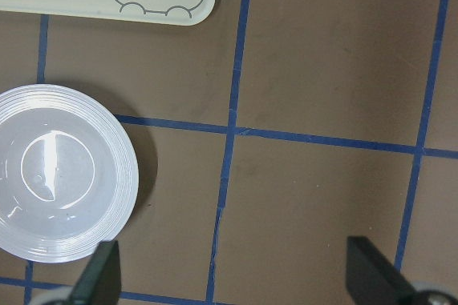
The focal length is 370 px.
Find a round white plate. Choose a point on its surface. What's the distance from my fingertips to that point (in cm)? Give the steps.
Where the fingertips would meet: pixel (230, 246), depth ≈ 16.0 cm
Round white plate: pixel (49, 174), depth ≈ 48.0 cm
Ahead = object depth - fingertip depth = 48.0 - 16.0 = 32.0 cm
Right of the fingertips ≈ -20.9 cm
Down from the fingertips ≈ 2.2 cm
Total distance = √(ahead² + right² + down²) = √(32.0² + (-20.9)² + 2.2²) = 38.3 cm
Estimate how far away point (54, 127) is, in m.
0.465
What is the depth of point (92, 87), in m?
0.471
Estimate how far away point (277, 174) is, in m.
0.477
